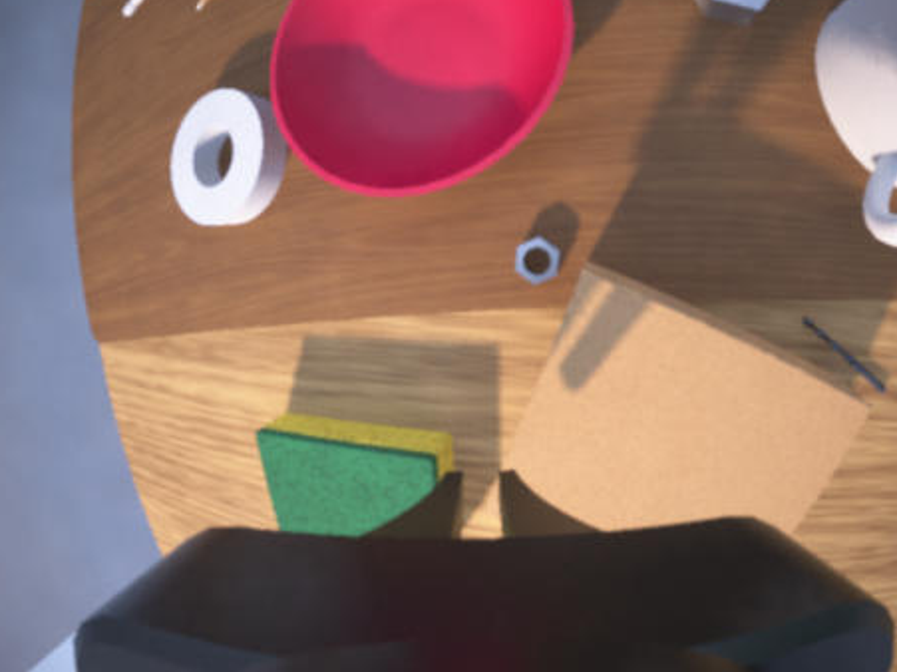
Query: Moving forward 0.073 m along where it's aimed, does the hand stay short of the bowl located at (x=420, y=52)?
a. Yes
b. No
Result: b. No
Query: To grab the roll of tape located at (x=251, y=158), do I steer left or right?
a. right
b. left
Result: b. left
Query: hmm, the bowl located at (x=420, y=52)... left of my hand or right?
a. left
b. right
Result: a. left
Query: Lateral shift needed to align the end effector with the drill bit located at (x=846, y=354)?
a. left 0.16 m
b. right 0.16 m
Result: b. right 0.16 m
Query: Sideways distance, fingertips to the sponge located at (x=347, y=472)?
a. left 0.06 m
b. right 0.06 m
Result: a. left 0.06 m
